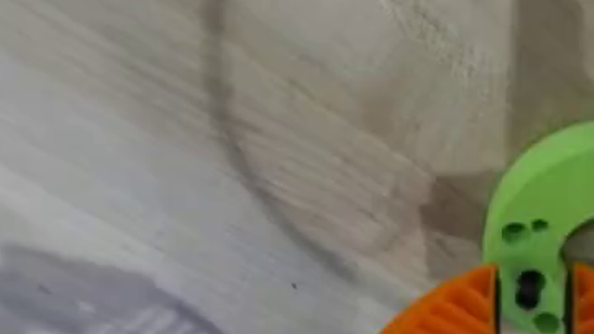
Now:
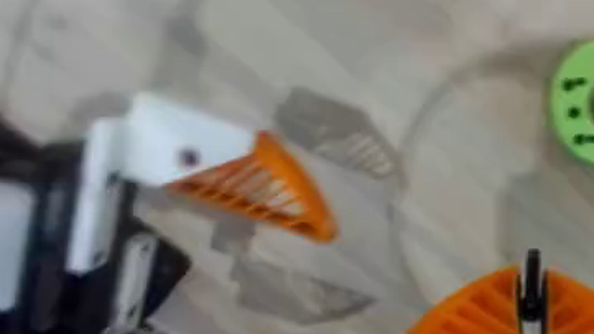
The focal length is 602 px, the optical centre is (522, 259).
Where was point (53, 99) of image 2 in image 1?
out of view
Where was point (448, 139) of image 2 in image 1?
[310, 307]
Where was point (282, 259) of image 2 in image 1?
out of view
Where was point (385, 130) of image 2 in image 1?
[195, 302]
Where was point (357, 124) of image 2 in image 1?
[143, 295]
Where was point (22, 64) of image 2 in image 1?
out of view
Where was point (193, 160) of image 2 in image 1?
out of view
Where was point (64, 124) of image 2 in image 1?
out of view
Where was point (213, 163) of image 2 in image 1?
out of view
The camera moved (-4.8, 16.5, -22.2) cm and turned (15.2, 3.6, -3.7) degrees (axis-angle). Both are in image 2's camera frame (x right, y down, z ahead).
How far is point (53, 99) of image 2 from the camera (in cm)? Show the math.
Match in image 1: out of view, so can't triangulate
Depth ≈ 43.1 cm
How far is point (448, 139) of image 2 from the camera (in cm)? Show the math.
Match in image 1: (310, 307)
Lens distortion: small
Without the rotation = (310, 307) rotated by (-15.2, -3.6, 3.7) degrees = (244, 462)
Shift in y = 462 - 139 = 323 px
Pixels from centre = 462 - 259 = 203 px
Depth = (focal length × move down - pixels from centre × move ahead) / shift = (602 × 16.5 - 203 × (-22.2)) / 323 = (9933 - (-4506.6)) / 323 = 14439.6 / 323 = 44.7 cm
